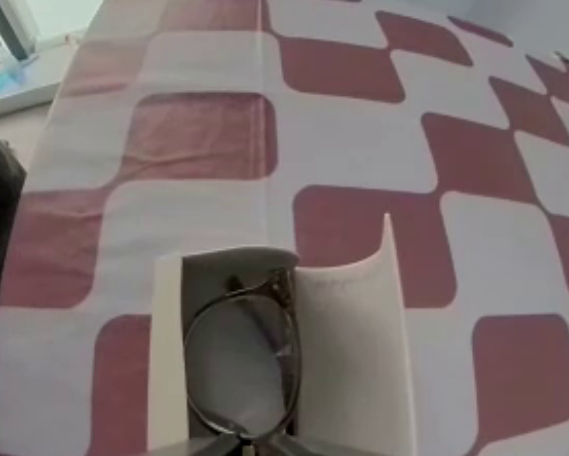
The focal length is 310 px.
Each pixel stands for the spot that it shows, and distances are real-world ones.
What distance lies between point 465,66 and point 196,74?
0.728 ft

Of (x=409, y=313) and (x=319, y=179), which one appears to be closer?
(x=409, y=313)

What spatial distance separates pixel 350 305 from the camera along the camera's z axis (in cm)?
13.6

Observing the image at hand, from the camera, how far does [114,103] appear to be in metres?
0.176

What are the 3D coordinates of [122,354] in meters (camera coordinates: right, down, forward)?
(-0.071, 0.054, 0.116)

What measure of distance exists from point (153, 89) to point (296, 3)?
0.514 feet

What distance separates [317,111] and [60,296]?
17.6 cm

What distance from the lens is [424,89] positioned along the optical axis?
0.217m

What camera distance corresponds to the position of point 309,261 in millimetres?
146

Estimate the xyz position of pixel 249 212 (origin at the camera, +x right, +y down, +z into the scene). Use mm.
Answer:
(-17, -8, 154)

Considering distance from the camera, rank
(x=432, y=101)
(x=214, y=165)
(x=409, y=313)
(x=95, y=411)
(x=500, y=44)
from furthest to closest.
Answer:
(x=500, y=44) > (x=432, y=101) > (x=214, y=165) > (x=409, y=313) > (x=95, y=411)

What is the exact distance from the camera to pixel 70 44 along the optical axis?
1159 mm

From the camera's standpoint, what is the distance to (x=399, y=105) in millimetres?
204

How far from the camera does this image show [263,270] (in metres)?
0.136

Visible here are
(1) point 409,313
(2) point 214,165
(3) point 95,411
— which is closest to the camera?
(3) point 95,411

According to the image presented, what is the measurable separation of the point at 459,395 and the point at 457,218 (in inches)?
3.78

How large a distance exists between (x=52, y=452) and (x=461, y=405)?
19.3cm

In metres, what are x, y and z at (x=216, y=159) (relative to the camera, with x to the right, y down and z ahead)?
(-0.036, -0.038, 0.165)

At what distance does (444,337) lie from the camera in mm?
138

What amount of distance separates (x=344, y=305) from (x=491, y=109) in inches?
8.20

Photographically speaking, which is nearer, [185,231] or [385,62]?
[185,231]

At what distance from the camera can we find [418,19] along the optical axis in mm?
268

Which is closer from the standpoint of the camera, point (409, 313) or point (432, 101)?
point (409, 313)
